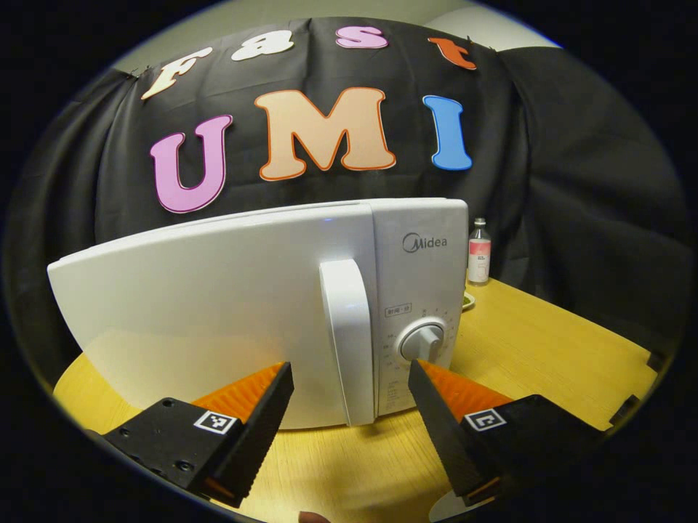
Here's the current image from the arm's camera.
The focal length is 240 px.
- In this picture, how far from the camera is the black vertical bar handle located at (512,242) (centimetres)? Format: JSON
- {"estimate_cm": null}
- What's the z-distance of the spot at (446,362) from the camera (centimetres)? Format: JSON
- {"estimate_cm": 16.9}
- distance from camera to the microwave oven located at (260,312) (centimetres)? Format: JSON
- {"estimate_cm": 13.2}
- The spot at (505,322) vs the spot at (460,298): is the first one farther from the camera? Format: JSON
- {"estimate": true}
